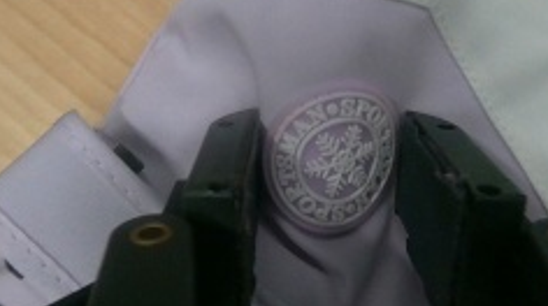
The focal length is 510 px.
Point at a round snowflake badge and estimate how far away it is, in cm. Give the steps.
Pixel: (330, 149)
Endpoints: (330, 93), (330, 230)
Size in pixels = 230 - 93 = 137 px
Actual size ≈ 2.9 cm
Depth = focal length × actual size / size in pixels = 510 × 2.9 / 137 = 10.8 cm
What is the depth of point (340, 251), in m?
0.106
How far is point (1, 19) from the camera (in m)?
0.182
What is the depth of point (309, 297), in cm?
10.5
